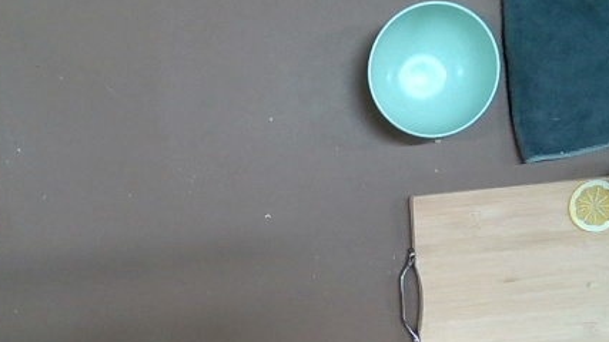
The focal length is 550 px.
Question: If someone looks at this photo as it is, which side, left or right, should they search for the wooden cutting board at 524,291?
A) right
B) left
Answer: A

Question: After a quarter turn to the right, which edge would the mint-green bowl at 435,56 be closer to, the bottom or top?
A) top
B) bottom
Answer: B

